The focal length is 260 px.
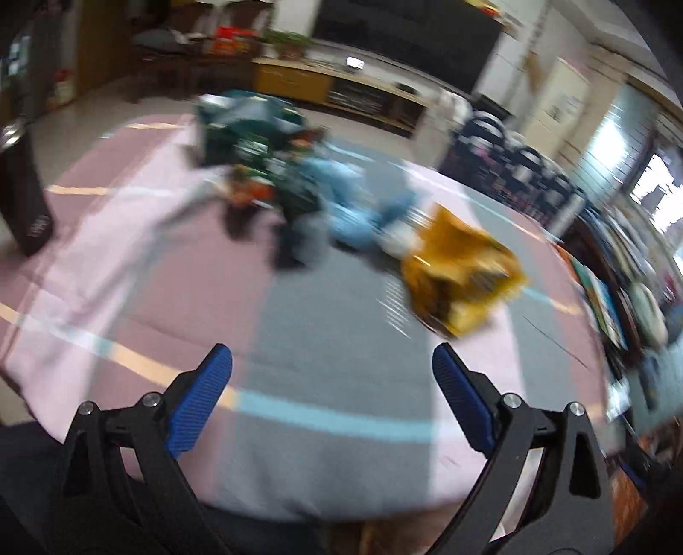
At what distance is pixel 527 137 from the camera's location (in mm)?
1776

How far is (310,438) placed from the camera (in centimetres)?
15.4

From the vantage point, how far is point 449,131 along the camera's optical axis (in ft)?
4.178

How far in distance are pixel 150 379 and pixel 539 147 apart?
3.065 metres

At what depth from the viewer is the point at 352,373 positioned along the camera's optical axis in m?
0.192

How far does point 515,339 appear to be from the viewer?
0.849 ft

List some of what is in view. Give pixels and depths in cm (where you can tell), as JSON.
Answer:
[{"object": "yellow snack bag", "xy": [463, 273], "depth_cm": 22.0}, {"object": "cloth-covered table", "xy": [333, 325], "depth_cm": 21.5}, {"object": "dark box", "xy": [26, 201]}]

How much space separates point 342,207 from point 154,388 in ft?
0.820

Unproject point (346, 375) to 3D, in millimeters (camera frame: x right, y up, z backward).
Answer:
(13, -77, -190)

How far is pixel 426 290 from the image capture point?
0.783 feet

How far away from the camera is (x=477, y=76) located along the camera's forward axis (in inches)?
67.45

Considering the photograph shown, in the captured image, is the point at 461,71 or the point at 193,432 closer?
the point at 193,432

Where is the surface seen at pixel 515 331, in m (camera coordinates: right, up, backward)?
(0.234, -0.073, -0.266)

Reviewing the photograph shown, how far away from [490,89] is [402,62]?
0.968 meters

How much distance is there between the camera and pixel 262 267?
23.2 centimetres

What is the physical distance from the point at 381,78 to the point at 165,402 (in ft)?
9.027

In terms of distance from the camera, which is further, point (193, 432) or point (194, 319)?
point (194, 319)

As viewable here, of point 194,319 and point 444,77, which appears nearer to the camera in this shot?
point 194,319
